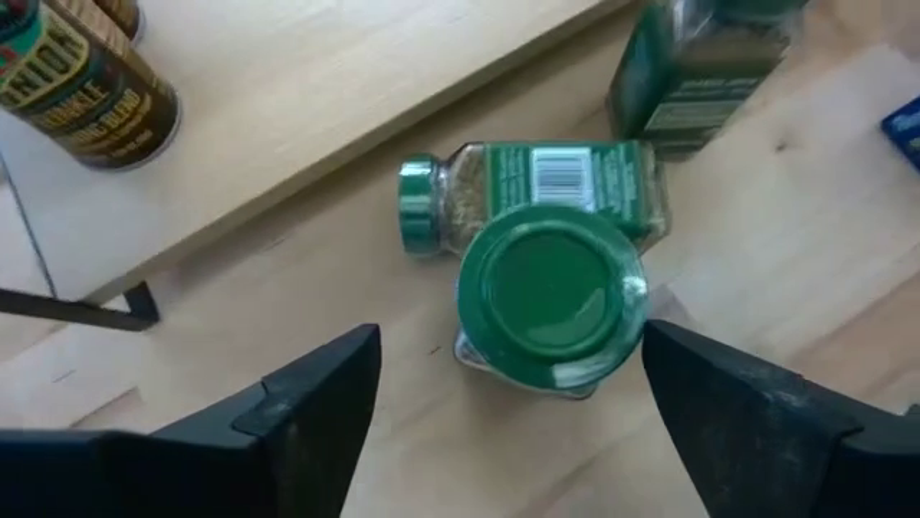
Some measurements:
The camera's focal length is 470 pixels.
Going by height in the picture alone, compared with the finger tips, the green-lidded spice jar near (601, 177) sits higher.
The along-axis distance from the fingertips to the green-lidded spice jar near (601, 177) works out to 3.4 inches.
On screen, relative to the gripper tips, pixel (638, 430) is lower.
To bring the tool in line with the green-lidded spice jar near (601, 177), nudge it right.
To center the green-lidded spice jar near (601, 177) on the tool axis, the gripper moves 1.7 inches to the right and 1.0 inches up.
